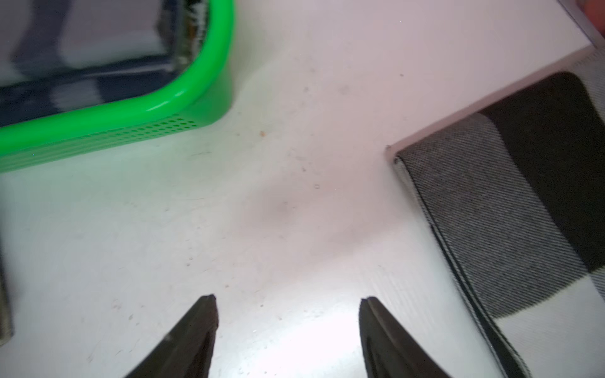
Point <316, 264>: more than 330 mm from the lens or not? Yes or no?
No.
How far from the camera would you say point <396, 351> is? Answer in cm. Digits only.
6.5
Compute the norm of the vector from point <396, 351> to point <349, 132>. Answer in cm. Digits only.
18.7
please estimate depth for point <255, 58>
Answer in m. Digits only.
0.243
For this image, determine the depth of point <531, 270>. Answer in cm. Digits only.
16.6
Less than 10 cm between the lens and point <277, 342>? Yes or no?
No.
